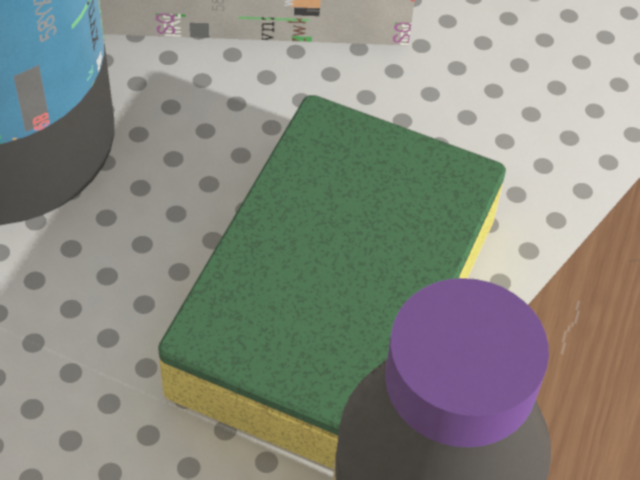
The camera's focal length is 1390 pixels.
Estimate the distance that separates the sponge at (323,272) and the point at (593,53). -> around 0.151 meters
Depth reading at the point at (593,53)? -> around 0.488 meters
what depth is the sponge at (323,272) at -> around 0.398 meters
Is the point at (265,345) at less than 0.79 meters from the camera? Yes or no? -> yes
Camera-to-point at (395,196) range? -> around 0.414 meters
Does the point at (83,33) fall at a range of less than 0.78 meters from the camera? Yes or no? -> yes
